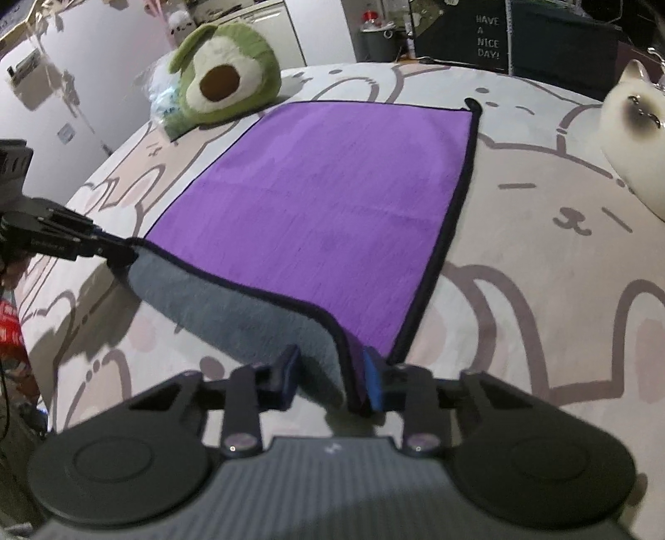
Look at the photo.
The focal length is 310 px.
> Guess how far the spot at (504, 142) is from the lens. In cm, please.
25.6 centimeters
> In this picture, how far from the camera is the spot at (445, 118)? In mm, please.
293 millimeters
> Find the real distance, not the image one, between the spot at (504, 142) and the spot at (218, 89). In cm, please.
40.6 centimeters
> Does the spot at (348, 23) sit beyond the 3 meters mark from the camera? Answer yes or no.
No
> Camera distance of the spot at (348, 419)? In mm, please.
160 millimeters
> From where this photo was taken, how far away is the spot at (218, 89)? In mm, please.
388 millimeters
